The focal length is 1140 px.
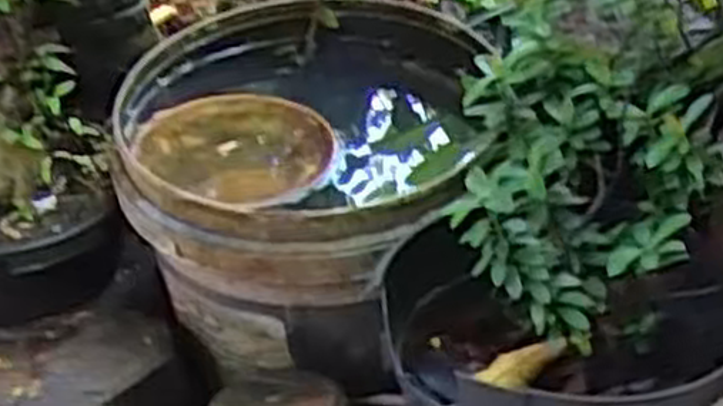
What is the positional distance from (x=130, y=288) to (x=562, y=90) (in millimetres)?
398

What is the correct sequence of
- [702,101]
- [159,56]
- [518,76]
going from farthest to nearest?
1. [159,56]
2. [518,76]
3. [702,101]

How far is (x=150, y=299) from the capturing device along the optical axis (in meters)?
0.912

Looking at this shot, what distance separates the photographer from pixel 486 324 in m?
0.751

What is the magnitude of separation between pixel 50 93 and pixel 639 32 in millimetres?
428

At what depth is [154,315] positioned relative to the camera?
0.890 meters

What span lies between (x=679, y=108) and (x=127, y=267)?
18.95 inches

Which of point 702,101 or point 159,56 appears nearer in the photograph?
point 702,101

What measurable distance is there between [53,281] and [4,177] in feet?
0.286

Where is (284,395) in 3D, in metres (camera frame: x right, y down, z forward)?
(-0.055, 0.137, 0.811)

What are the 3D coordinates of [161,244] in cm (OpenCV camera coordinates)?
(-13.9, 2.9, 79.9)

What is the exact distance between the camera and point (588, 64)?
0.709 m

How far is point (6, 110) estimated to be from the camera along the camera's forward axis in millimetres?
844

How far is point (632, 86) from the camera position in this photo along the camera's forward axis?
2.310 feet

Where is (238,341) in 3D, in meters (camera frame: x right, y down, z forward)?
(-0.090, 0.102, 0.843)

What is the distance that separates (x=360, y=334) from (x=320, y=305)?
48 millimetres

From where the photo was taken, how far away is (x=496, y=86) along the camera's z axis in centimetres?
69.6

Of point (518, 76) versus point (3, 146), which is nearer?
point (518, 76)

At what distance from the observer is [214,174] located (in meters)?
0.853

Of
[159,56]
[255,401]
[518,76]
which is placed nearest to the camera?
[518,76]

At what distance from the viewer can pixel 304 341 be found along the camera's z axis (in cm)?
83.1

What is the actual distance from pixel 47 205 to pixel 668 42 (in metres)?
0.472

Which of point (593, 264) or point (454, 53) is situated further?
point (454, 53)
